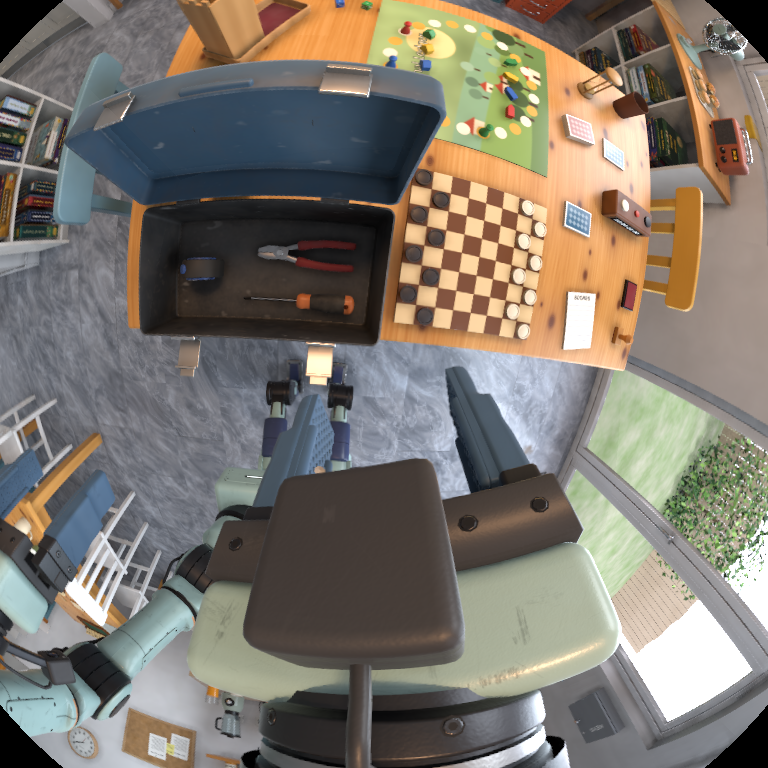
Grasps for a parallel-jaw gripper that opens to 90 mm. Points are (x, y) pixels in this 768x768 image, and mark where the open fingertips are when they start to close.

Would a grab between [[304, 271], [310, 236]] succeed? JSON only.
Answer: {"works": true}

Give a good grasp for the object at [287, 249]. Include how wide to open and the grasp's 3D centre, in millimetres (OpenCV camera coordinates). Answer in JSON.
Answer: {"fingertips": [[303, 273], [309, 233]], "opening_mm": 74, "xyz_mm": [-137, -230, 486]}

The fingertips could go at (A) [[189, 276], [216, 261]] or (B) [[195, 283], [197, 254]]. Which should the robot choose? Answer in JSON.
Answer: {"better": "B", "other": "blocked"}

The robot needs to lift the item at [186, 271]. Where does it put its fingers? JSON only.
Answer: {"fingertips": [[201, 285], [203, 251]]}

